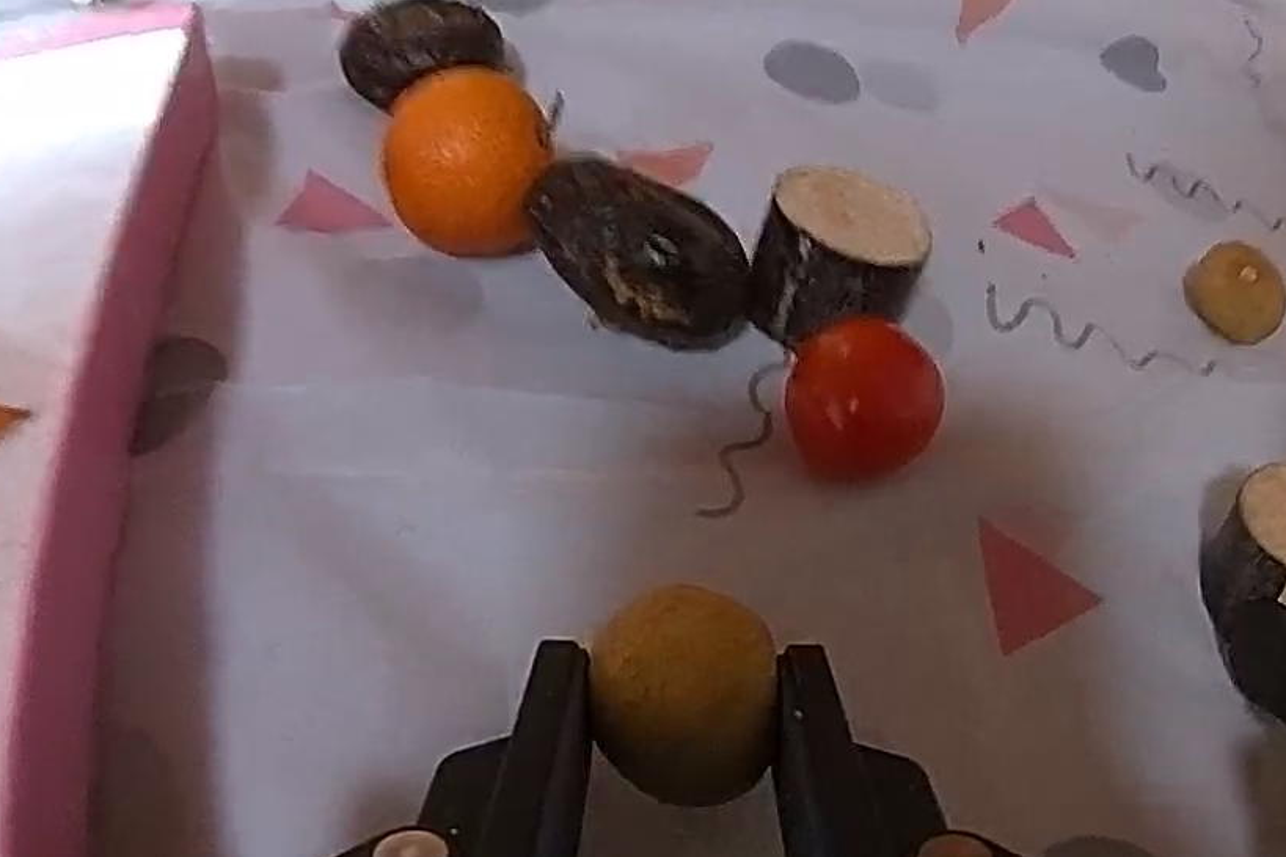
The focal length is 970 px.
- the dark oval fruit at pixel [635, 247] size along longest axis: 46 mm.
- required jaw opening for the dark oval fruit at pixel [635, 247]: 29 mm.
- est. distance the orange at pixel [468, 140] to the dark oval fruit at pixel [635, 247]: 44 mm.
- width (the yellow-green round fruit at pixel [679, 664]): 22 mm.
